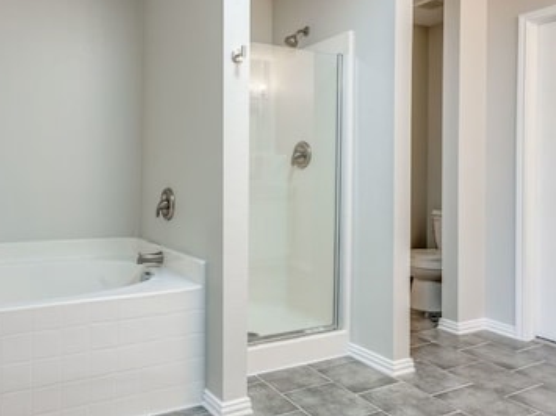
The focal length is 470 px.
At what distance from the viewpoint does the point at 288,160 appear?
9.52 ft

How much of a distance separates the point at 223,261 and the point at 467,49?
227 cm

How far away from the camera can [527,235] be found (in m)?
3.17

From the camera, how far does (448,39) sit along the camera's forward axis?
3250 mm

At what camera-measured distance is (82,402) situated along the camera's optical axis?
1.84 m

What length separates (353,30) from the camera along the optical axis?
8.98ft

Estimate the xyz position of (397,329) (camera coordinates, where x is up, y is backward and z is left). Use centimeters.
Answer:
(-62, -259, -59)

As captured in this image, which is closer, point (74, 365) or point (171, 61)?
point (74, 365)

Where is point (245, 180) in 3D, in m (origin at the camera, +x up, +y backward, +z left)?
(0.12, -2.04, 0.15)

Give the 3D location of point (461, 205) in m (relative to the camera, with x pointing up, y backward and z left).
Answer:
(0.03, -3.24, -1.16)

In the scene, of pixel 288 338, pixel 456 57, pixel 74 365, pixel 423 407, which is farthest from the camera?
pixel 456 57

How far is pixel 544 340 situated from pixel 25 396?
2.97m

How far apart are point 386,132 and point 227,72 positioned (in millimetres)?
1012

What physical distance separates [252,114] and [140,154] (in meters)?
0.81

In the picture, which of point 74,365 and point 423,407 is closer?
point 74,365

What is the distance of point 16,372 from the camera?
5.56 feet

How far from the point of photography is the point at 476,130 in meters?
3.29

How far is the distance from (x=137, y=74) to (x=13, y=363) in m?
1.89

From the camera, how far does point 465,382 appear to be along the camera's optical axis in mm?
2535

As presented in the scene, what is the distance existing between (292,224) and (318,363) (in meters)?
0.80

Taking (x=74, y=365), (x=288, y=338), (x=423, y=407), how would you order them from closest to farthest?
1. (x=74, y=365)
2. (x=423, y=407)
3. (x=288, y=338)

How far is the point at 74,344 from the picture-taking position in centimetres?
181

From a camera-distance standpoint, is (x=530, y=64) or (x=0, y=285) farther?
(x=530, y=64)
